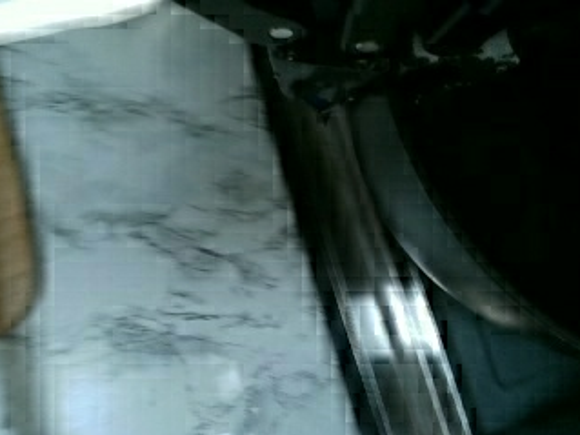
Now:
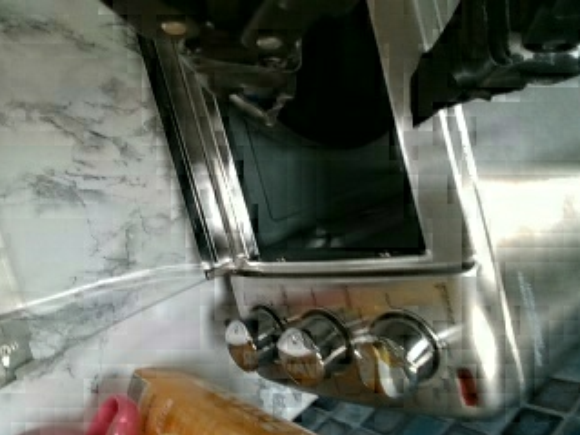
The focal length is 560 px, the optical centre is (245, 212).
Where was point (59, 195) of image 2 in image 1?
[146, 347]
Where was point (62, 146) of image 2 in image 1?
[156, 272]
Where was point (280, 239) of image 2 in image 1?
[511, 423]
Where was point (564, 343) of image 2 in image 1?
out of view
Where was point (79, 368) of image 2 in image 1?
out of view
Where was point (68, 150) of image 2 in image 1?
[164, 277]
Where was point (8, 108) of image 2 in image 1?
[83, 222]
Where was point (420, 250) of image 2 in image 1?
out of view
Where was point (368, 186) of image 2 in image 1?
out of view
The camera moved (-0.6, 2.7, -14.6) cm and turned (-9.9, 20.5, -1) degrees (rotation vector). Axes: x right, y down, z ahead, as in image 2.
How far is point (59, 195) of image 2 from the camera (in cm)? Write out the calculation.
Match in image 1: (146, 347)
Lens distortion: small
Corrected for the turn = (146, 347) rotated by (9.9, -20.5, 1) degrees = (-81, 255)
Disparity in x = -81 - 59 = -140 px
Pixels from centre = -81 - 245 = -326 px
Depth = (focal length * move right - pixels from centre * move ahead) / disparity = (560 * (-0.6) - (-326) * (-14.6)) / (-140) = (-336 - 4759.6) / (-140) = -5095.6 / (-140) = 36.4 cm
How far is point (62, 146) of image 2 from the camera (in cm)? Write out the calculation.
Match in image 1: (156, 272)
Lens distortion: small
Corrected for the turn = (156, 272) rotated by (9.9, -20.5, 1) degrees = (-72, 172)
Disparity in x = -72 - 62 = -134 px
Pixels from centre = -72 - 245 = -317 px
Depth = (focal length * move right - pixels from centre * move ahead) / disparity = (560 * (-0.6) - (-317) * (-14.6)) / (-134) = (-336 - 4628.2) / (-134) = -4964.2 / (-134) = 37.0 cm
